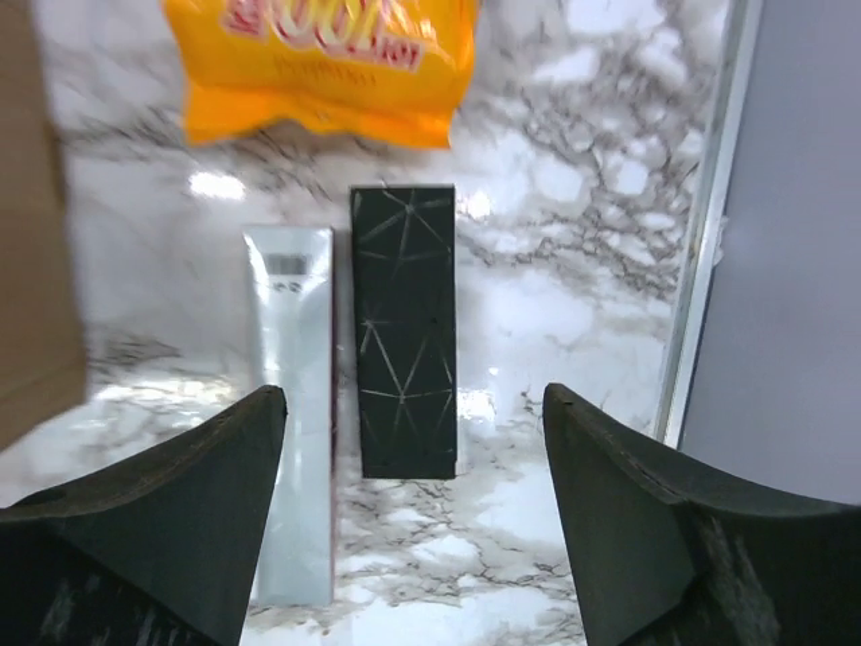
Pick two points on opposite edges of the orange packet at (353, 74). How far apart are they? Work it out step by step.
Actual span: about 12.6 cm
Edge pixels: (187, 74), (471, 74)
Span in the image = 471 - 187 = 284 px
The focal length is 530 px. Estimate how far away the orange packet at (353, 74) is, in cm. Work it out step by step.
Depth = focal length * actual span / span in the image = 530 * 12.6 / 284 = 23.5 cm
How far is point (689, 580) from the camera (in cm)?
6.5
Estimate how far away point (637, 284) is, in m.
0.328
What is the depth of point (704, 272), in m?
0.334
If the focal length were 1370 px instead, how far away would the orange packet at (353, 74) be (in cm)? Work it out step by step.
Depth = focal length * actual span / span in the image = 1370 * 12.6 / 284 = 60.8 cm
